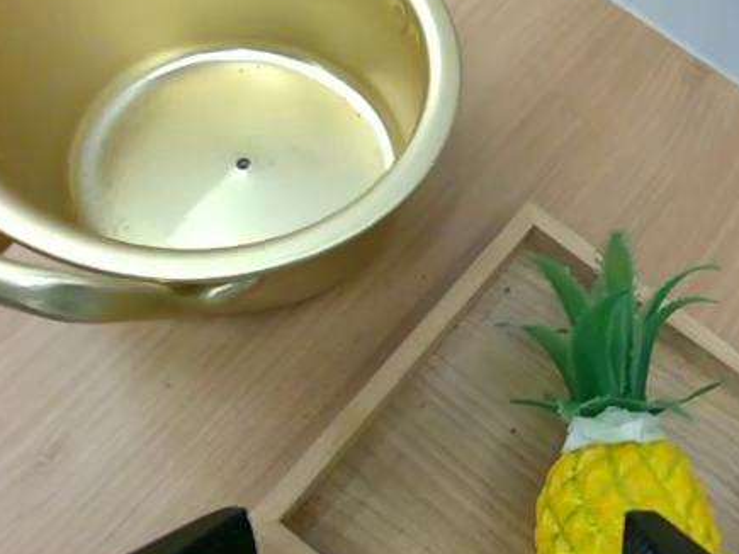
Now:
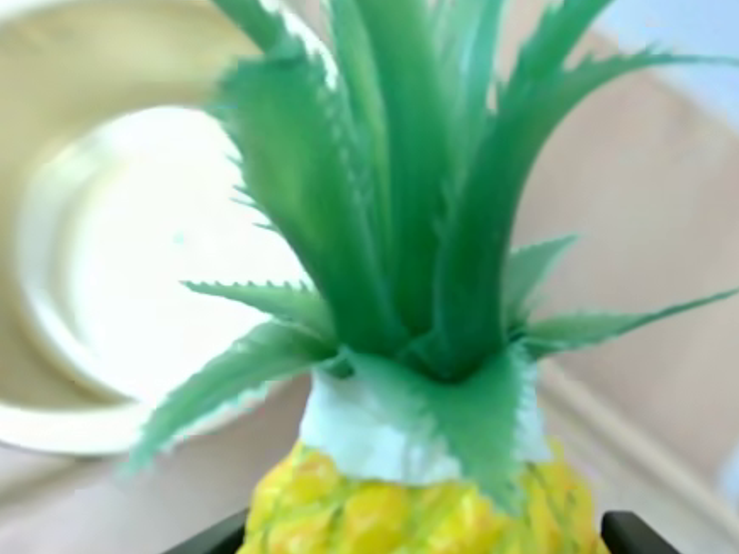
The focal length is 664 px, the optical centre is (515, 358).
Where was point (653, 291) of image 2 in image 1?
[686, 217]
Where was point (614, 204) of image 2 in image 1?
[644, 145]
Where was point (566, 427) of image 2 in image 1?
hidden
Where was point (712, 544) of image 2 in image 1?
out of view
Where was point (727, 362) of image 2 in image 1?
out of view
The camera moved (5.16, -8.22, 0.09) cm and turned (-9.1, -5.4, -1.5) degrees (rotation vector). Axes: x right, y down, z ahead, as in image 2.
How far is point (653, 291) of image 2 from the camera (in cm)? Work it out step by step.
Match in image 1: (686, 217)
Lens distortion: small
Without the rotation = (686, 217) rotated by (9.1, 5.4, 1.5) degrees = (770, 101)
Disparity in y = 101 - 291 = -190 px
Pixels from centre = 101 - 358 = -257 px
Depth = (focal length × move down - pixels from centre × move ahead) / disparity = (664 × (-8.22) - (-257) × 0.09) / (-190) = (-5458.08 - (-23.13)) / (-190) = -5434.95 / (-190) = 28.6 cm
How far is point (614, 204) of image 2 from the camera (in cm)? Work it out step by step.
Match in image 1: (644, 145)
Lens distortion: small
Without the rotation = (644, 145) rotated by (9.1, 5.4, 1.5) degrees = (729, 19)
Disparity in y = 19 - 204 = -185 px
Pixels from centre = 19 - 358 = -339 px
Depth = (focal length × move down - pixels from centre × move ahead) / disparity = (664 × (-8.22) - (-339) × 0.09) / (-185) = (-5458.08 - (-30.51)) / (-185) = -5427.57 / (-185) = 29.3 cm
